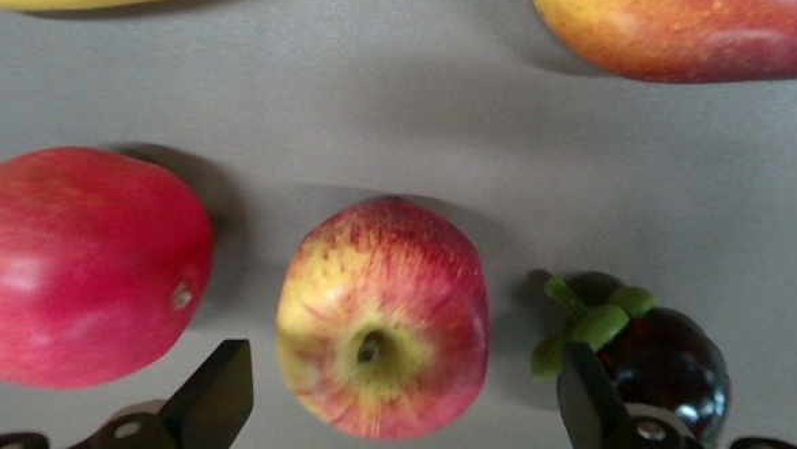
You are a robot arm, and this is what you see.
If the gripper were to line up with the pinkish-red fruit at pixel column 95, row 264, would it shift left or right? Left
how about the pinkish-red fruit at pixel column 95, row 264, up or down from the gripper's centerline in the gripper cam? Up
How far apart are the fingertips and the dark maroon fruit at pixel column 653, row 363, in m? Approximately 0.082 m
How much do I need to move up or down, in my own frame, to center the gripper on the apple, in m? Up 0.014 m
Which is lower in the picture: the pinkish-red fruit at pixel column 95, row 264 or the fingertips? The fingertips
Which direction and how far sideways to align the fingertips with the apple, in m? Left 0.006 m
